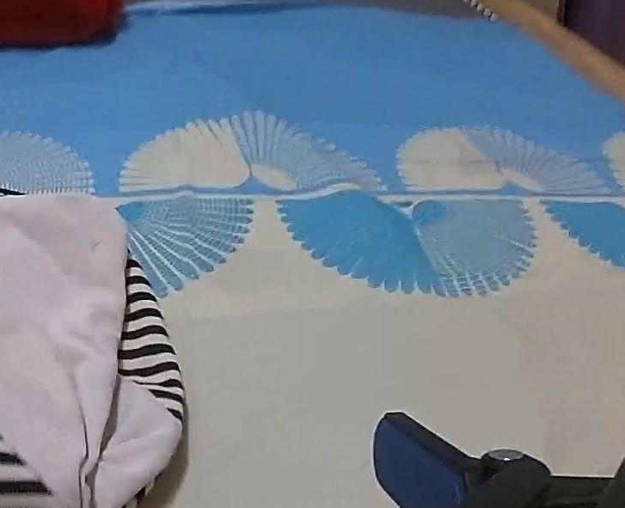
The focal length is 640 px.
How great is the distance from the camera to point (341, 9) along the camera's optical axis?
3.834 ft

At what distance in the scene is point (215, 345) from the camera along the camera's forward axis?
0.447m

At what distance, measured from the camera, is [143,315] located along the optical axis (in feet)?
1.390

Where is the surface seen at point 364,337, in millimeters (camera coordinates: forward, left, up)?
(473, -39, -61)

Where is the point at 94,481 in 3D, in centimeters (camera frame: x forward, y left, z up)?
(30.0, 10.8, -11.8)

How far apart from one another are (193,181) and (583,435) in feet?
1.394

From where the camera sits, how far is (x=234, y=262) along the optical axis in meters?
0.526

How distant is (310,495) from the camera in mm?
356

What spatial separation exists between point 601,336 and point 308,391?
0.869ft

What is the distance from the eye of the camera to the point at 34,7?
84.5 centimetres

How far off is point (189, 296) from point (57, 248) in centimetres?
11.3

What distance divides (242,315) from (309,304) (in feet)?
0.177

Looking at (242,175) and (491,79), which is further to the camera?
(491,79)

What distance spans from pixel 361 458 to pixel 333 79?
2.017ft

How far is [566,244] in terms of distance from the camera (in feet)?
2.013

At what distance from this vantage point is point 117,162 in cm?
63.8

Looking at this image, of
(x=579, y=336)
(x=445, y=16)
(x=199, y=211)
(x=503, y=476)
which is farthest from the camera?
(x=445, y=16)

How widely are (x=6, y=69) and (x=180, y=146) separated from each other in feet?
1.181

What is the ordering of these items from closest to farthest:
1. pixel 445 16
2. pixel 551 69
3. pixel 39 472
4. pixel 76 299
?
pixel 39 472 < pixel 76 299 < pixel 551 69 < pixel 445 16

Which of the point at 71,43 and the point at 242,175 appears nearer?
the point at 242,175

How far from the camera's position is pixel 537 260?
583 millimetres

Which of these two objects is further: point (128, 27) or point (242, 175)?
point (128, 27)

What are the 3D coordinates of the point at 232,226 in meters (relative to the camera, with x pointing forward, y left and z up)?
(0.568, 0.071, 0.025)
